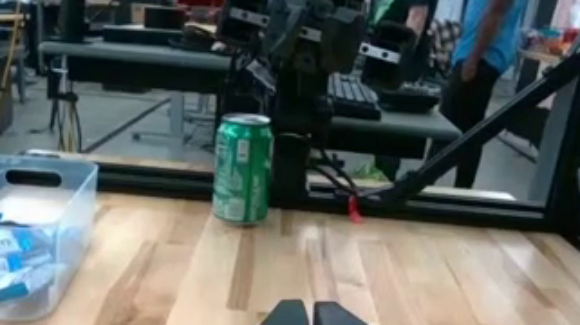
How far are the surface at (17, 195) and the surface at (103, 248) from each other, in cm? Tell me briefly.

Close to 15.5 centimetres.

Does the surface at (577, 262) sit beyond the 100 centimetres mark from the camera?

No.

At what distance from the camera does the surface at (561, 266) appear, in cm? Tell me briefly.

Its depth is about 60.4 centimetres.

Which one is closer up, the surface at (22, 129) or the surface at (78, 170)? Tell me briefly.

The surface at (78, 170), by the look of it.

Tell me the distance between the camera and the surface at (17, 195). Measure in cm. Tell me briefly.

It's roughly 62.4 centimetres from the lens.

What distance separates the surface at (103, 248) from the camera, in cm? Tell me briefly.

The depth is 54.0 centimetres.

What is the distance between the camera and the surface at (2, 215), in cm? Tell me briefly.

I'd say 53.4 centimetres.

